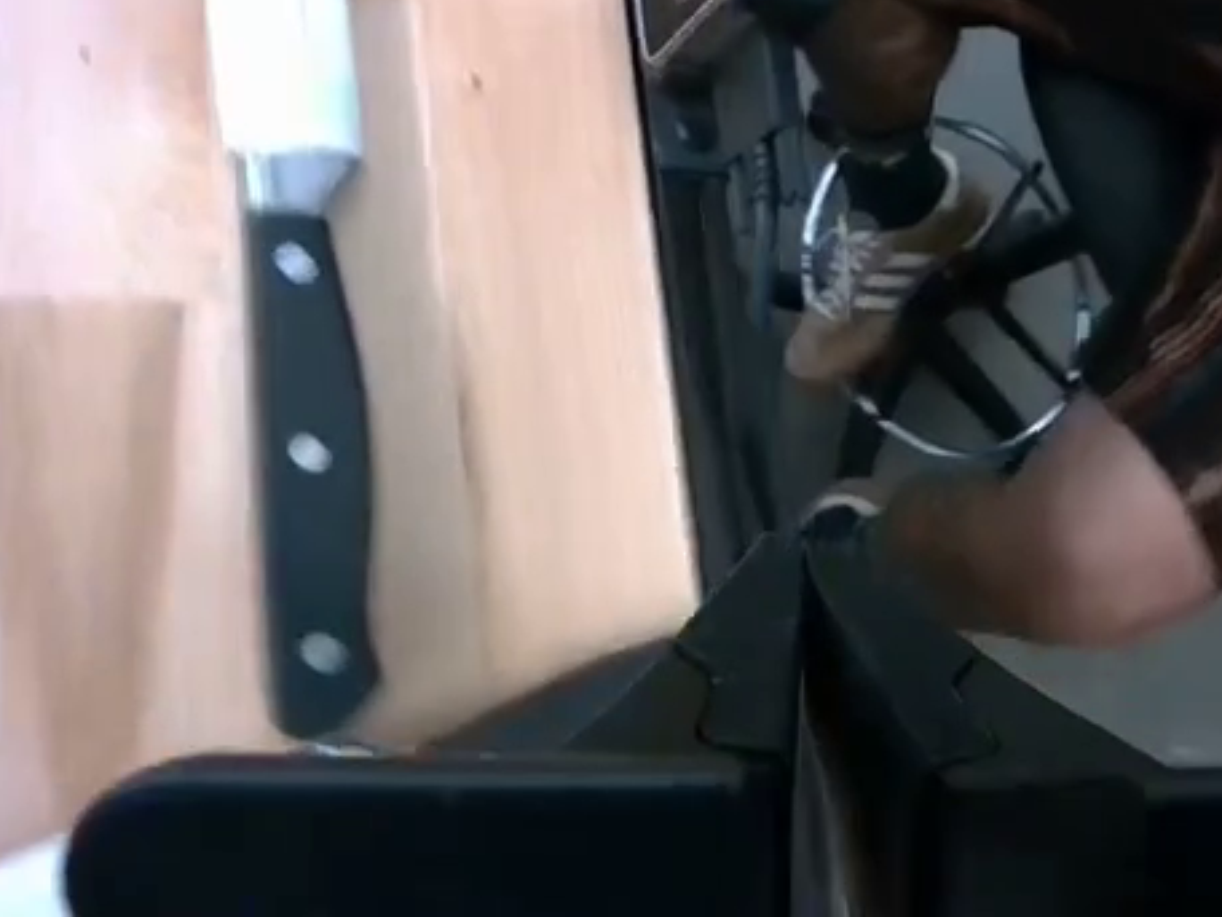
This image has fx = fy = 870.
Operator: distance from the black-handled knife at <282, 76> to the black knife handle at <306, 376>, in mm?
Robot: I get 66 mm.
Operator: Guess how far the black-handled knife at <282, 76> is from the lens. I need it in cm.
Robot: 18 cm.
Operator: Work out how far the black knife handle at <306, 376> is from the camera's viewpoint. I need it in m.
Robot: It's about 0.16 m away.
